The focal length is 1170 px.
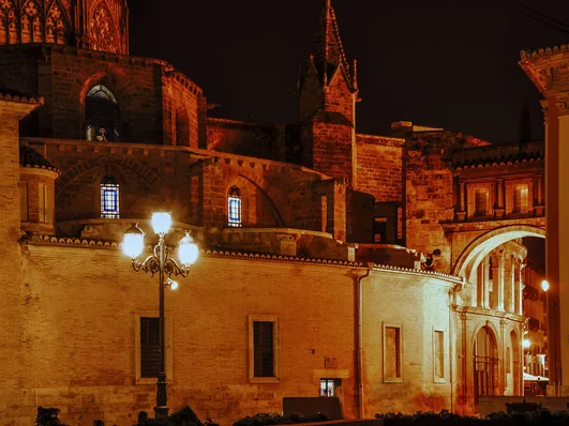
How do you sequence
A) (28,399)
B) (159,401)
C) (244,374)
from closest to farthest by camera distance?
1. (159,401)
2. (28,399)
3. (244,374)

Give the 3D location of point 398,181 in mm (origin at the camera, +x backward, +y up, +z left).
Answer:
(-54527, 1468, -5274)

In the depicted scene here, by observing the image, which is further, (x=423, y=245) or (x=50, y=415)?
(x=423, y=245)

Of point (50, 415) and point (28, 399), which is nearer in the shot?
point (50, 415)

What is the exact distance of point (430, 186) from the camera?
4860 centimetres

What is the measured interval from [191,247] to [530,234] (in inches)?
974

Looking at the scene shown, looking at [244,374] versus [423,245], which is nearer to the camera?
[244,374]

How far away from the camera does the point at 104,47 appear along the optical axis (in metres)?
50.2

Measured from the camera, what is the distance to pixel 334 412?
79.2ft

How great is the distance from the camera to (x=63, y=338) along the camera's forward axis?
1189 inches

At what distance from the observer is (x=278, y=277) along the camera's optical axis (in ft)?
117

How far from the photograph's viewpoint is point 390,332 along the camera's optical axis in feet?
131

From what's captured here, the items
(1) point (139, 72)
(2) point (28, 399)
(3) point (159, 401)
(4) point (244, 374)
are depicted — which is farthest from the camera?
(1) point (139, 72)

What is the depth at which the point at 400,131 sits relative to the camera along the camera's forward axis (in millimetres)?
56562

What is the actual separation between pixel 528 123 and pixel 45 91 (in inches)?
906

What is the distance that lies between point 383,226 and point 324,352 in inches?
623

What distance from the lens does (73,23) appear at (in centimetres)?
4797

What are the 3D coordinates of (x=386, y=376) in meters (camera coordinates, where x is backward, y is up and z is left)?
(-39.60, -5.51, -3.43)

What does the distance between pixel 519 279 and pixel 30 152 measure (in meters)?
28.2

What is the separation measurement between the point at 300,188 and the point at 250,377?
11.4m

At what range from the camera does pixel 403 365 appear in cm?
4014

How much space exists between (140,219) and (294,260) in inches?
196

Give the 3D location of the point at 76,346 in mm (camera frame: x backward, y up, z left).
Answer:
(-30445, -3469, 5406)
